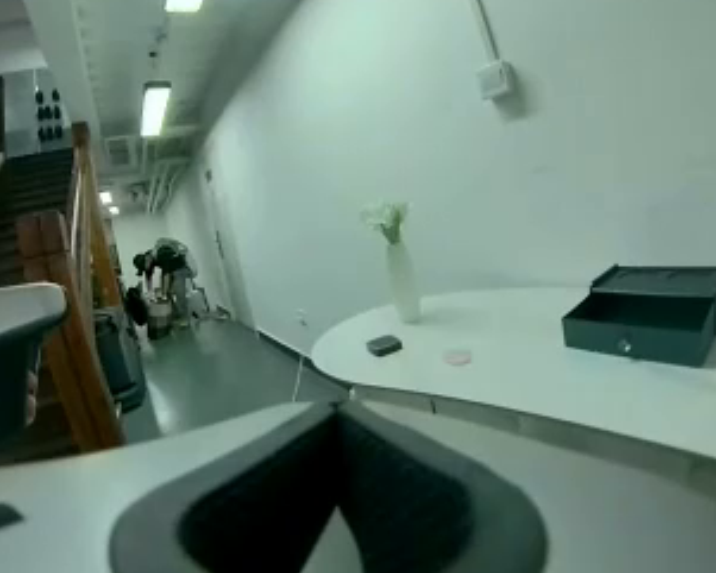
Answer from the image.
depth margin point [189, 276] over point [384, 153]:
10.2 ft.
range point [610, 96] to point [84, 112]:
11.7 ft.
closer to viewer point [610, 96] vs point [269, 17]:
Point [610, 96].
point [555, 65] z distance from camera:
2.3 ft.
est. distance point [567, 158] to point [269, 17]:
6.2 ft.
